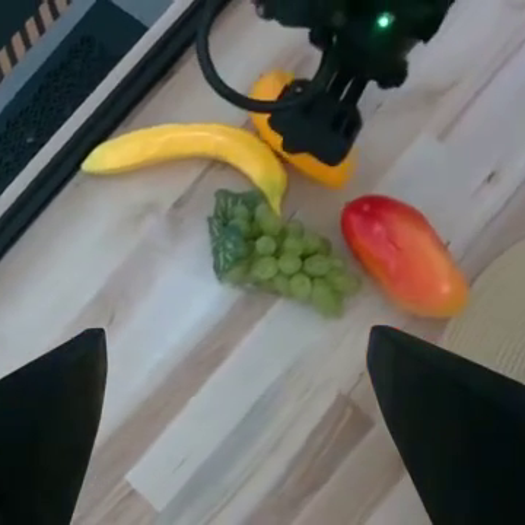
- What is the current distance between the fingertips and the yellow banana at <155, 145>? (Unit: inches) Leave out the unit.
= 13.8
